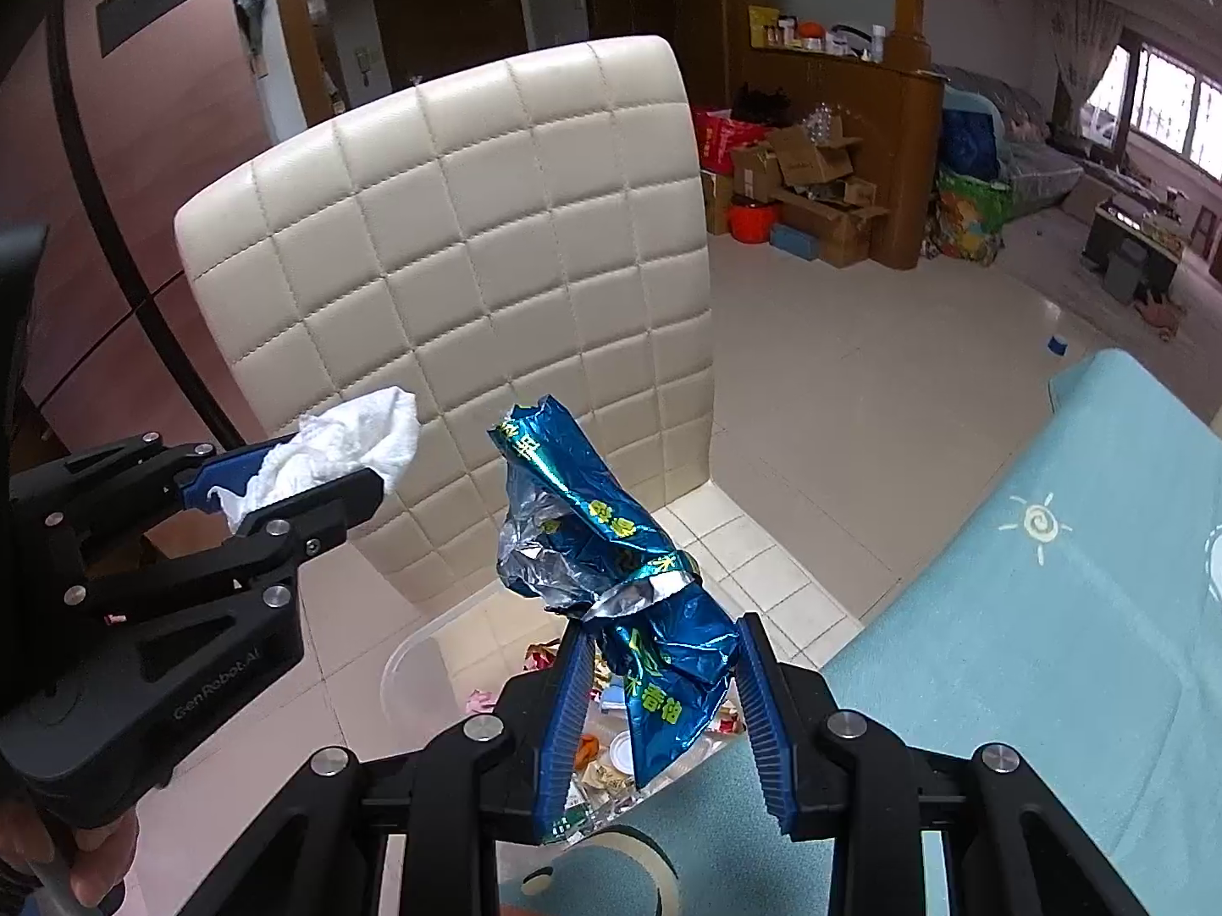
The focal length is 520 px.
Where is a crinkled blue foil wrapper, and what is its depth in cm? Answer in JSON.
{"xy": [578, 543], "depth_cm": 12.0}
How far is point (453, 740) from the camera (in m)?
0.070
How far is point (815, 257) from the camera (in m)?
1.914
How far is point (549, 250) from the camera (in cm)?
34.9
